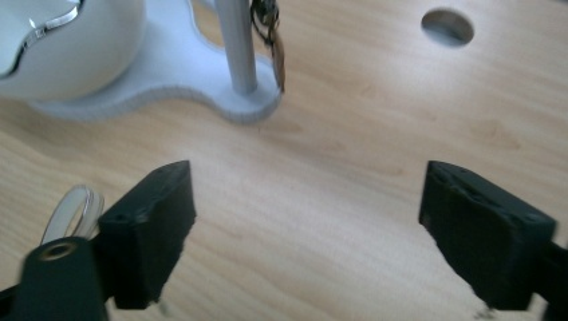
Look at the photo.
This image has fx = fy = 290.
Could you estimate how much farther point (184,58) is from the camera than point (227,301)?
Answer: By about 5.4 centimeters.
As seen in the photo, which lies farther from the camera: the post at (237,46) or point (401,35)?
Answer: Point (401,35) is the farther one.
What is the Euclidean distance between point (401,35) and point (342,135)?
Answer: Roughly 12.1 centimeters.
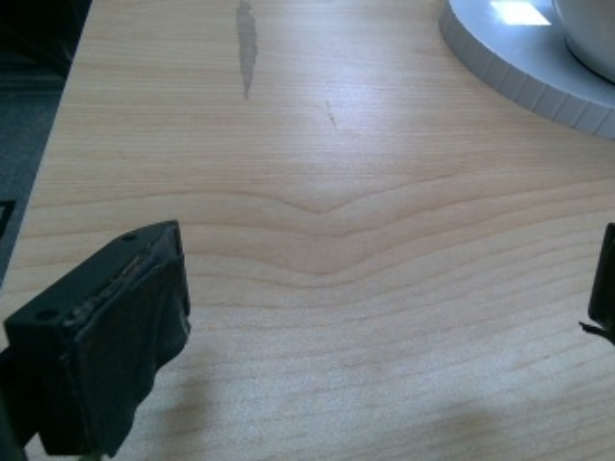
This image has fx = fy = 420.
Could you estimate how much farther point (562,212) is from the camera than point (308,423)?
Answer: By about 5.0 centimeters.
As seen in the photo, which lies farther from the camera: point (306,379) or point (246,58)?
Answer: Point (246,58) is the farther one.
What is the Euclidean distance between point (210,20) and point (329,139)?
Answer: Roughly 10.1 centimeters.
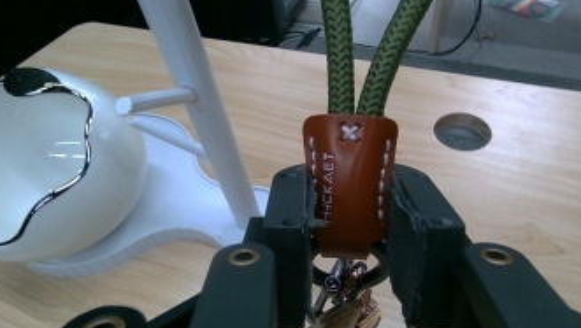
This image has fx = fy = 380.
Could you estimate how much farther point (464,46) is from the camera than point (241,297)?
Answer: By about 136.8 centimeters.
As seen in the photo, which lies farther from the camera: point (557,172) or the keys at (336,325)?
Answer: Point (557,172) is the farther one.
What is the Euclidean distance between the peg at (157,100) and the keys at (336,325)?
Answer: Roughly 11.3 centimeters.
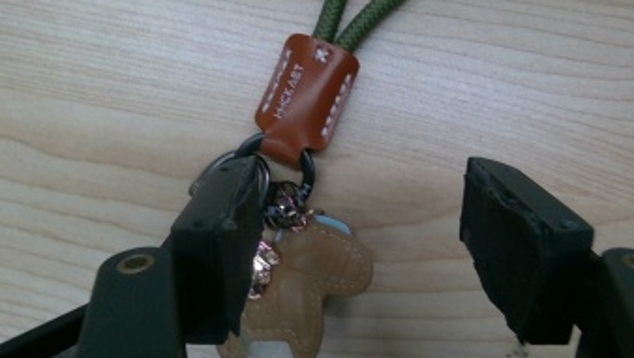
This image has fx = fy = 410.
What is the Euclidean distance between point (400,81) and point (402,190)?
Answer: Roughly 3.7 centimeters.
